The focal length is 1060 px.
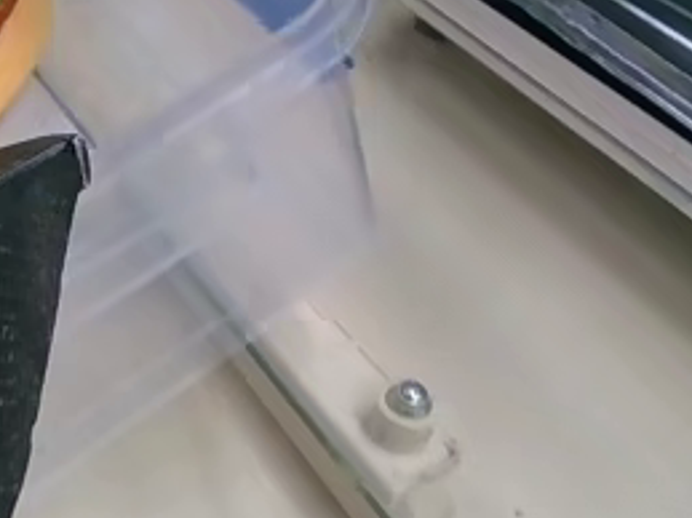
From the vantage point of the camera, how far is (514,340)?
0.911ft

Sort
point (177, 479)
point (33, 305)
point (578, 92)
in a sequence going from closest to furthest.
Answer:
point (33, 305), point (177, 479), point (578, 92)

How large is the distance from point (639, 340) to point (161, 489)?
0.428 feet

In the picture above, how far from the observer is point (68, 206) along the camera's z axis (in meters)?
0.10

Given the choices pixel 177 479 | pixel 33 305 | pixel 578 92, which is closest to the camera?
pixel 33 305

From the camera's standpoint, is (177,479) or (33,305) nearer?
(33,305)

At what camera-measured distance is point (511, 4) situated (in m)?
0.38

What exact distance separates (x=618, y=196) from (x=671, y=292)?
4.5 cm

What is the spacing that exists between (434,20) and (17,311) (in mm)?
283

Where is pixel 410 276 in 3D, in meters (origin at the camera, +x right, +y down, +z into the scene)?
(0.018, 0.004, 0.291)

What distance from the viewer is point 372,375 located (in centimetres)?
24.1

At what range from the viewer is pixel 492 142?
1.140 ft

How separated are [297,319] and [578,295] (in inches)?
3.37

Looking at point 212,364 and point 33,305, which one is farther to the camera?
point 212,364

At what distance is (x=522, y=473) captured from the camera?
0.24 m

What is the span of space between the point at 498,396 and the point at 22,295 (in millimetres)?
186

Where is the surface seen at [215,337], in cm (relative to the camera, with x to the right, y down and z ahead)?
(-3.0, 1.8, 25.4)

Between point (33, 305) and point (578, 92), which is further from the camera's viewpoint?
point (578, 92)

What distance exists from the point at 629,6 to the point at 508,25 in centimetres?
5.4

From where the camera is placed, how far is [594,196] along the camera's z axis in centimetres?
33.0

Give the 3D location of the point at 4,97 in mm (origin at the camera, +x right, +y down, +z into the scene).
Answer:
(-84, -40, 262)

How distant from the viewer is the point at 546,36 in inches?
14.34

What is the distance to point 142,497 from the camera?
0.744 feet
